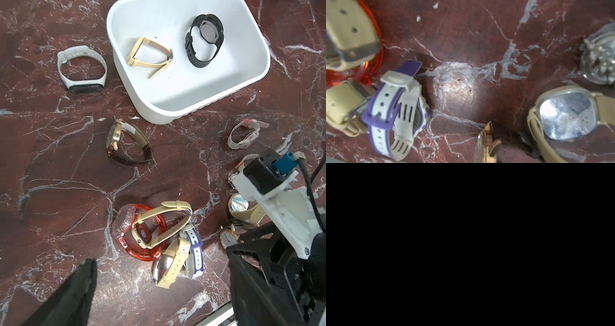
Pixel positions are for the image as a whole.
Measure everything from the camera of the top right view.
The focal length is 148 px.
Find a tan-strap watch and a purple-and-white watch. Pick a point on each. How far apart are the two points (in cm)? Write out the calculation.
Tan-strap watch: pixel (566, 116), depth ≈ 9.6 cm
Purple-and-white watch: pixel (396, 109), depth ≈ 8.5 cm
Difference in the image plane ≈ 10.5 cm
Depth difference = 9.6 − 8.5 = 1.1 cm
Distance = √(difference in the image plane² + depth difference²) = √(10.5² + 1.1²) = 10.6 cm
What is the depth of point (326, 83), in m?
0.107
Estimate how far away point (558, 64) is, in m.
0.091
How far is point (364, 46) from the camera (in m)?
0.063
